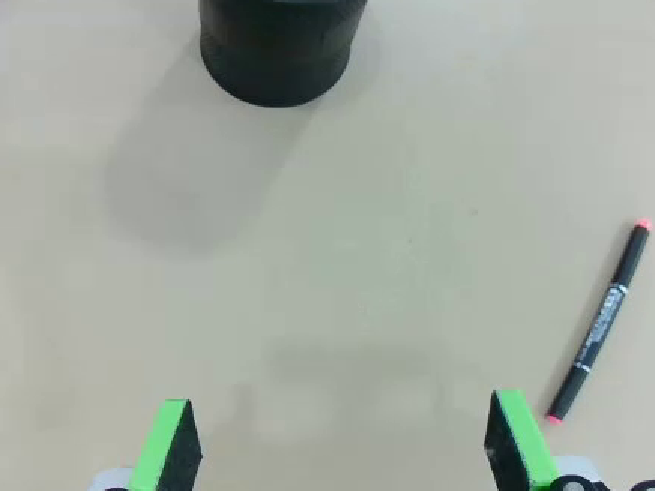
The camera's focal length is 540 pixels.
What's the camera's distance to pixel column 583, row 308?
0.289 m.
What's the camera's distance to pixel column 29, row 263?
0.250 m.
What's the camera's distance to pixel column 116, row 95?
0.270 m.
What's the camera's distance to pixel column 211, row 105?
0.276 m.
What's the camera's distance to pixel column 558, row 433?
0.275 m.
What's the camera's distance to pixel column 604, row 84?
0.317 m.
